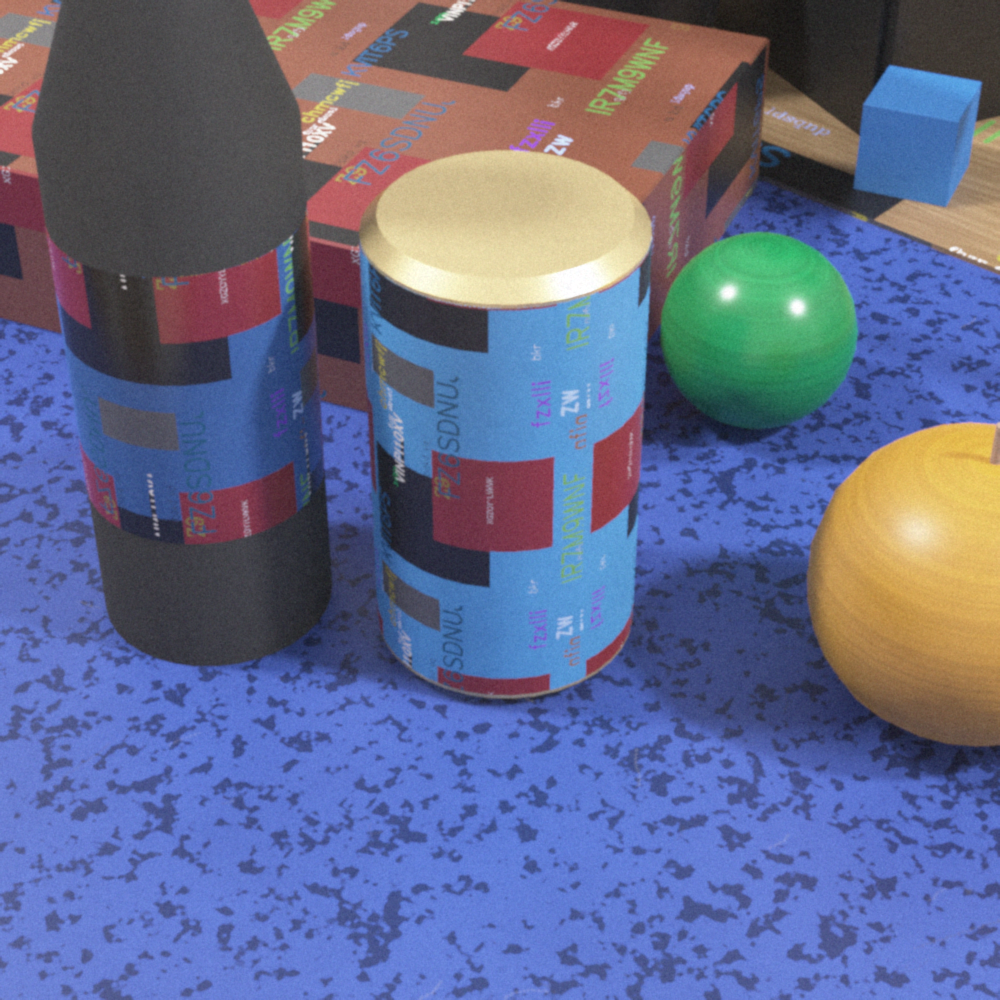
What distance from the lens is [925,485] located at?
458mm

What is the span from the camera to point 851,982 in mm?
433

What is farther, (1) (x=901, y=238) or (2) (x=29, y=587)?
(1) (x=901, y=238)

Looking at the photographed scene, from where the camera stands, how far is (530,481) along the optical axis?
0.46 metres

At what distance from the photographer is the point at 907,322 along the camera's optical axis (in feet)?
2.10

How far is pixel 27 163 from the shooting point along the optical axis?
608 mm

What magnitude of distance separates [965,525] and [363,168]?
0.24 m

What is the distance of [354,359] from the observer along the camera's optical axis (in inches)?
23.27

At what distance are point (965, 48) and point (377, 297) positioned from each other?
36.0cm

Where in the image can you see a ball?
(758,330)

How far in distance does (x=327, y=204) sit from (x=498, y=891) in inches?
8.88

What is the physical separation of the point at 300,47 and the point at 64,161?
25.2 centimetres

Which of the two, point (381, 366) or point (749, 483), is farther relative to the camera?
point (749, 483)

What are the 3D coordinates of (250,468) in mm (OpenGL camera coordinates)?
(-59, 7, -480)

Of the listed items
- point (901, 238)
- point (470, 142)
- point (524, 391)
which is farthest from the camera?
point (901, 238)

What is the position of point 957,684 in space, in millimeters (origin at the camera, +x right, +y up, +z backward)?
(102, -41, -451)

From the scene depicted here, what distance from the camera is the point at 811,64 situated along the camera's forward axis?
2.477 feet

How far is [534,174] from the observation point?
1.527 ft
